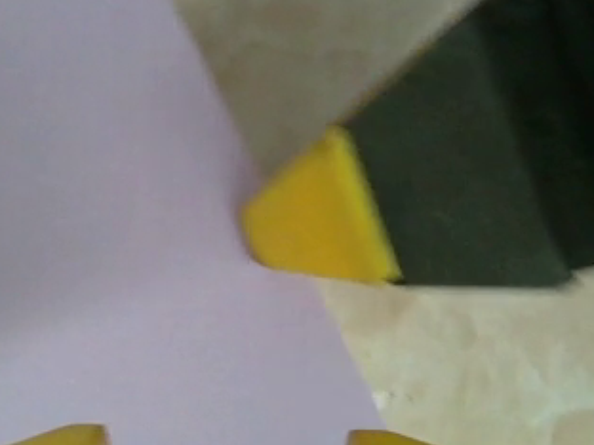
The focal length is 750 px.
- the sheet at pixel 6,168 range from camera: 17.4 cm.
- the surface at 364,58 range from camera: 25.3 cm.
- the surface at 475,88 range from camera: 14.9 cm.
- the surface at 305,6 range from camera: 24.0 cm.
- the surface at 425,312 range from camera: 25.3 cm.
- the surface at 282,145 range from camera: 22.7 cm.
